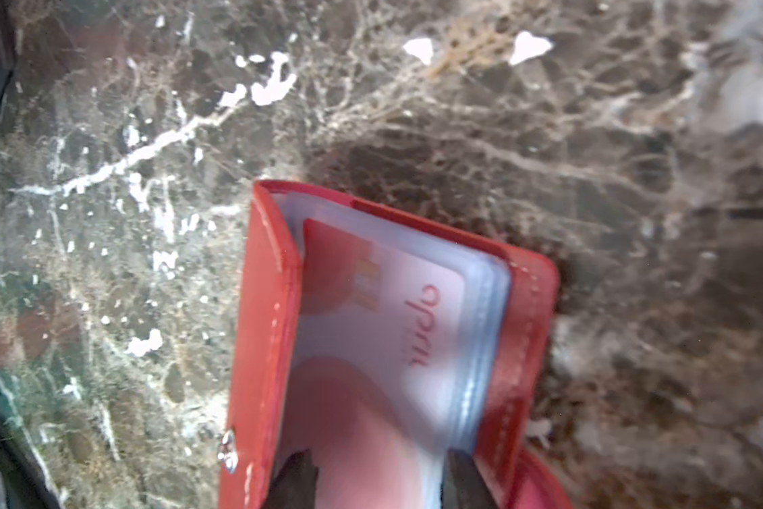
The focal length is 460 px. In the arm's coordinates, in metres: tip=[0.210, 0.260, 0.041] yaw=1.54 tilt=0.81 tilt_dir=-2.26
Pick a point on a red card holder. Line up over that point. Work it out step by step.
Red card holder: pixel (529, 329)
Where the gripper would land: (395, 457)
Error right in the picture: about 0.025 m
Error up in the picture: about 0.028 m
Picture right, in the arm's axes = (cos(yaw), sin(yaw)) = (cos(1.54), sin(1.54)) = (0.031, 1.000)
Picture up, in the arm's axes = (-sin(yaw), cos(yaw)) = (-1.000, 0.031)
Move = error right * picture right + error up * picture up = 0.025 * (0.031, 1.000) + 0.028 * (-1.000, 0.031) = (-0.027, 0.026) m
Target = tip + move = (0.210, 0.260) + (-0.027, 0.026) = (0.183, 0.286) m
Distance to move = sqrt((-0.027)^2 + 0.026^2) = 0.037 m
Lined up to begin with (within 0.02 m)? 0.037 >= 0.02, so no
